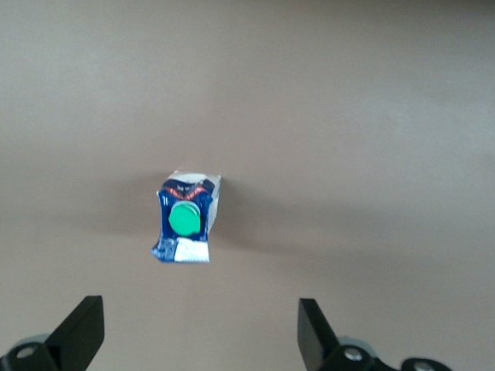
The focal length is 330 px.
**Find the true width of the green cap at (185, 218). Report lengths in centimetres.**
3.4 cm

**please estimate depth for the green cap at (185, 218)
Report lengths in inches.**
13.9 in

